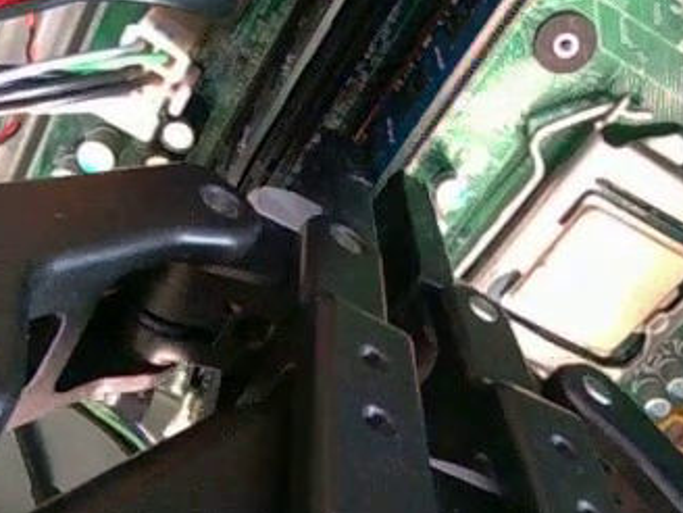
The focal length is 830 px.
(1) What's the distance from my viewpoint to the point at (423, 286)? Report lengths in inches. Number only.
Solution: 5.2
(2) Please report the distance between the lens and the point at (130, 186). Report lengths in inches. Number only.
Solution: 4.2
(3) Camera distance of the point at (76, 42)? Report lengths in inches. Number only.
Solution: 6.5
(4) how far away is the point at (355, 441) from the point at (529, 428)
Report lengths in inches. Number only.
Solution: 1.0
